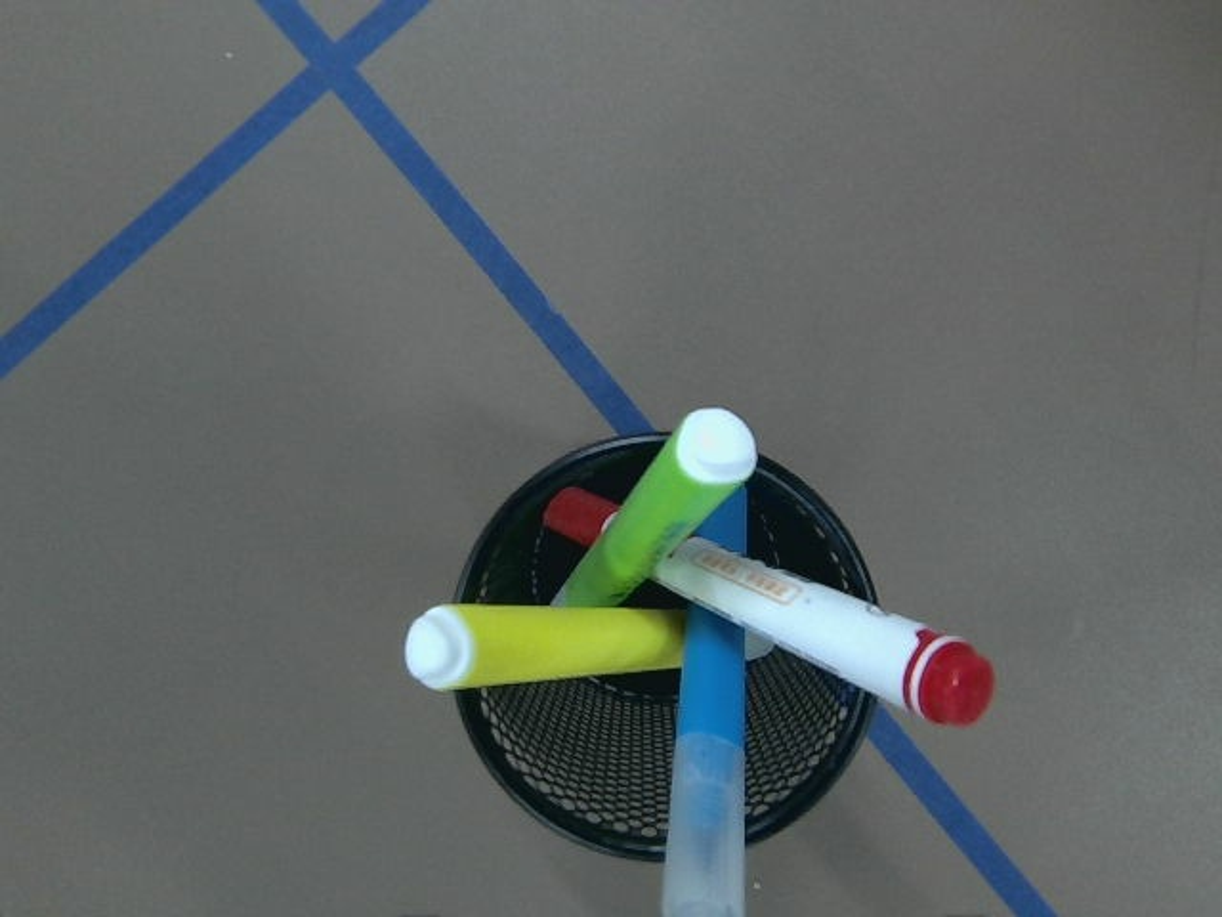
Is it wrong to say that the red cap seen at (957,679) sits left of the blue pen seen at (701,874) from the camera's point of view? Yes.
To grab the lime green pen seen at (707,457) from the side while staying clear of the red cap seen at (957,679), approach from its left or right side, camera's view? Left.
